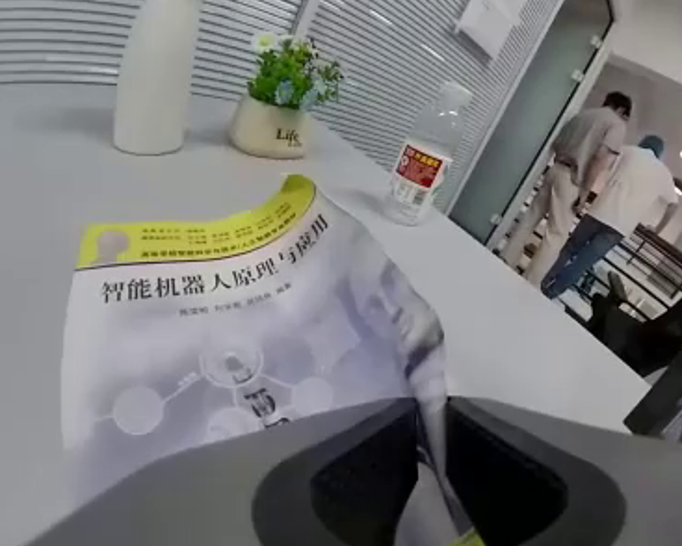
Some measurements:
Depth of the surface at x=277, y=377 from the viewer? Approximately 0.140 m.
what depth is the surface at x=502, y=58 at It's roughly 0.968 m from the lens.
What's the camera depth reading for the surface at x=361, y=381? The depth is 0.152 m.
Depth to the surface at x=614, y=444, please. It's about 0.042 m away.
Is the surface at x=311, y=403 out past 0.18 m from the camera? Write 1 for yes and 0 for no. 0
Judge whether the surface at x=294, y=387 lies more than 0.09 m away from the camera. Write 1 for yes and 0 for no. 1
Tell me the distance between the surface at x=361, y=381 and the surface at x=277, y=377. Just about 0.044 m.
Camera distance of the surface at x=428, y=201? Roughly 0.347 m from the viewpoint.
